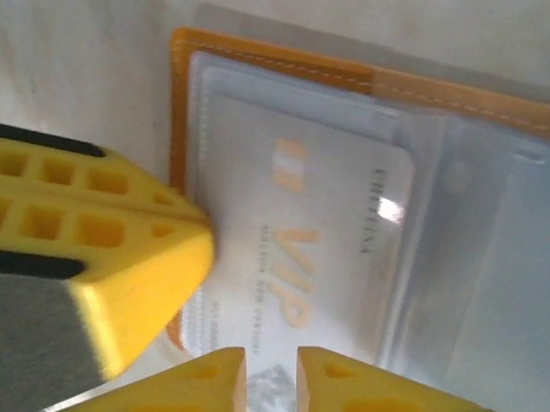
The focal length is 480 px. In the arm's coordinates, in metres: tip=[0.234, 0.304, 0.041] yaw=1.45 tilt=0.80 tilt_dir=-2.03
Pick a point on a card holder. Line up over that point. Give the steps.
Card holder: pixel (455, 235)
Where the gripper would land: (336, 331)
Gap right in the picture ≈ 0.024 m
Gap up in the picture ≈ 0.027 m
Picture right, in the arm's axes = (cos(yaw), sin(yaw)) = (cos(1.45), sin(1.45)) = (0.121, 0.993)
Picture up, in the arm's axes = (-sin(yaw), cos(yaw)) = (-0.993, 0.121)
Move = gap right × picture right + gap up × picture up = 0.024 × (0.121, 0.993) + 0.027 × (-0.993, 0.121) = (-0.024, 0.027) m
New position = tip + move = (0.234, 0.304) + (-0.024, 0.027) = (0.210, 0.331) m
Length of the move = √((-0.024)² + 0.027²) = 0.036 m
Lined up before moving (within 0.02 m)? 0.036 ≥ 0.02, so no
